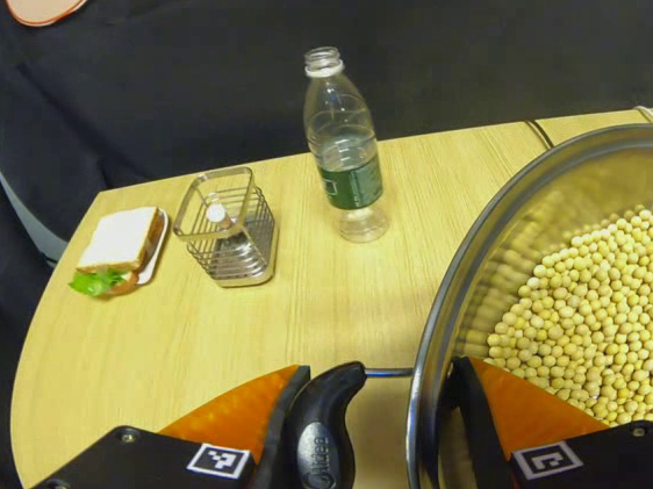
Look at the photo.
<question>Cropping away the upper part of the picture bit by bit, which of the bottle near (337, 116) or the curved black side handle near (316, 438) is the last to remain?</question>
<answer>The curved black side handle</answer>
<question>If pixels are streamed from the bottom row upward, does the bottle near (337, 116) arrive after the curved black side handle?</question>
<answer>Yes</answer>
